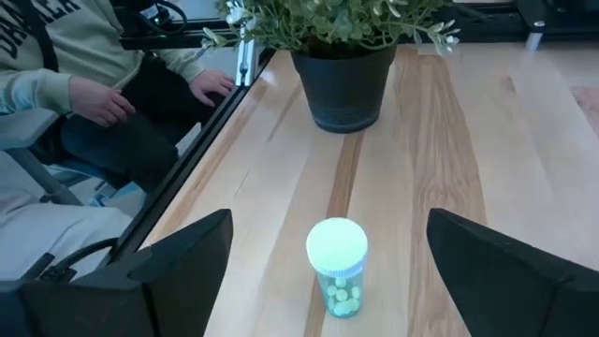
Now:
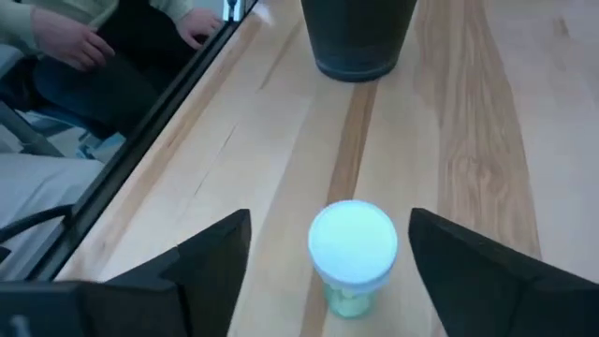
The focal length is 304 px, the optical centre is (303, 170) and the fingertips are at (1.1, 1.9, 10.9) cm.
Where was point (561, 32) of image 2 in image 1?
[508, 88]
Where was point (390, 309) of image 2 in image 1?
[377, 310]
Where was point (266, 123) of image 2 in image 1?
[273, 168]
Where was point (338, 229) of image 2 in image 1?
[328, 237]
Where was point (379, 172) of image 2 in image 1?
[366, 204]
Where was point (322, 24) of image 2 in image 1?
[316, 91]
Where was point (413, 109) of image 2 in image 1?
[392, 154]
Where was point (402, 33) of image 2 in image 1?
[380, 93]
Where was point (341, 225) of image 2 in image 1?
[329, 235]
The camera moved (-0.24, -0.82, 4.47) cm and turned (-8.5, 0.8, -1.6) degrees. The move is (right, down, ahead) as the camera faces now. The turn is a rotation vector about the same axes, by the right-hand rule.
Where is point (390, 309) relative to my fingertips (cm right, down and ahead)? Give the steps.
Same point in image 1: (377, 310)
Lens distortion: small
With the camera's turn undone = (377, 310) rotated by (8.5, -0.8, 1.6) degrees = (366, 260)
Disparity in y = 260 - 309 = -49 px
Pixels from centre = 260 - 170 = 90 px
Depth = (focal length · move down - pixels from centre · move ahead) / disparity = (304 · (-0.82) - 90 · 4.47) / (-49) = (-249.28 - 402.3) / (-49) = -651.58 / (-49) = 13.3 cm
Right of the camera = (x - centre x) · depth / focal length = (390 - 303) · 13.3 / 304 = 3.8 cm
Down from the camera = (y - centre y) · depth / focal length = (309 - 170) · 13.3 / 304 = 6.1 cm
From the fingertips = (right, down, depth) - fingertips = (3.8, 6.1, 13.3) - (1.1, 1.9, 10.9) = (2.7, 4.2, 2.4) cm
Between the fingers? no
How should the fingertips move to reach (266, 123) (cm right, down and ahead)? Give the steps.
Same point in image 1: (273, 168)
Lens distortion: small
With the camera's turn undone = (273, 168) rotated by (8.5, -0.8, 1.6) degrees = (269, 122)
Disparity in x = 269 - 266 = 3 px, too small to triangulate
Estimated depth ≈ 20.9 cm
Right of the camera = (x - centre x) · depth / focal length = (266 - 303) · 20.9 / 304 = -2.5 cm
Down from the camera = (y - centre y) · depth / focal length = (123 - 170) · 20.9 / 304 = -3.2 cm
From the fingertips = (right, down, depth) - fingertips = (-2.5, -3.2, 20.9) - (1.1, 1.9, 10.9) = (-3.6, -5.1, 10.0) cm
Between the fingers? no
